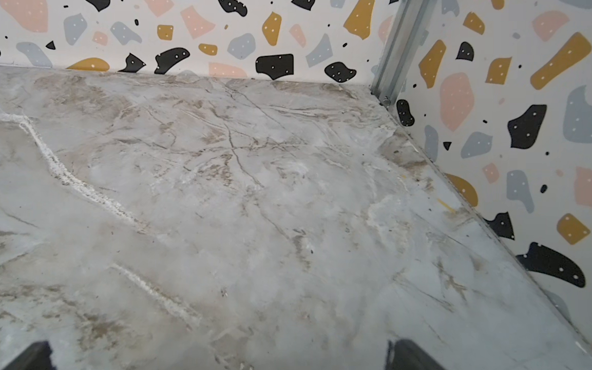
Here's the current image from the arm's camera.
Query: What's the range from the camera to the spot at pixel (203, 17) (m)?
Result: Roughly 0.429 m.
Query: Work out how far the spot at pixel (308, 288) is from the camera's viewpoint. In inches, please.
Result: Roughly 9.5 in.
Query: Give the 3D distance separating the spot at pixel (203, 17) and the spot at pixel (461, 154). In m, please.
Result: Roughly 0.349 m.
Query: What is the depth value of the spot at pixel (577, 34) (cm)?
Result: Roughly 33.6 cm.
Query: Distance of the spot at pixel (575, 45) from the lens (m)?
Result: Roughly 0.337 m.
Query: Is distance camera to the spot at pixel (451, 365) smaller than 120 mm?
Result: No.
